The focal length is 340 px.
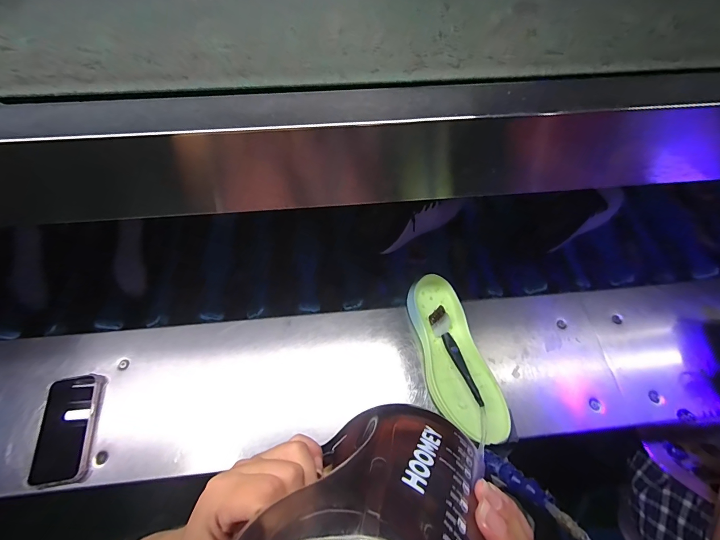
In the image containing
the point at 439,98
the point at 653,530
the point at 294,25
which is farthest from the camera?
the point at 653,530

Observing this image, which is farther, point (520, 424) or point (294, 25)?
point (520, 424)

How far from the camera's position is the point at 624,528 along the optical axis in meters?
0.881

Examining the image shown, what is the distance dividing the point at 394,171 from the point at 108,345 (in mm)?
627

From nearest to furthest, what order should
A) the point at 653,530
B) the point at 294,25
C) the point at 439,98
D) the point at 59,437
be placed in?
1. the point at 439,98
2. the point at 294,25
3. the point at 59,437
4. the point at 653,530

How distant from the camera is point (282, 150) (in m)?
0.674

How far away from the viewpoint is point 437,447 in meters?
0.204

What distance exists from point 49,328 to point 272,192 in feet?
1.640

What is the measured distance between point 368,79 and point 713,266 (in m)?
0.908

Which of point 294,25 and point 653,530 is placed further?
point 653,530

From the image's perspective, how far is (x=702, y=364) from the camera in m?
0.605

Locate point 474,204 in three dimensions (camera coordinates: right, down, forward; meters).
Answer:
(0.260, -0.149, 0.780)

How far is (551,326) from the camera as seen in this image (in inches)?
24.63

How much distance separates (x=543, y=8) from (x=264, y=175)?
525 mm

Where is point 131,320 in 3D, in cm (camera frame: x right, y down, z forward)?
(-45.3, 10.1, 67.8)

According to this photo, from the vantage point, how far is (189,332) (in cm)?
59.8

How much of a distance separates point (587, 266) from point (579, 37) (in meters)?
0.545

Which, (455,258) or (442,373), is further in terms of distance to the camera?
(455,258)

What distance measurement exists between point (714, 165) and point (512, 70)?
69.8 cm

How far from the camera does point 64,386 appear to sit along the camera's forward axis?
557 millimetres

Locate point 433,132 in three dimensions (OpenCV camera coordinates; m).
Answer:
(0.147, -0.275, 0.684)

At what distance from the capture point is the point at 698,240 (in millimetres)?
798

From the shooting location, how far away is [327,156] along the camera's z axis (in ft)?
2.309
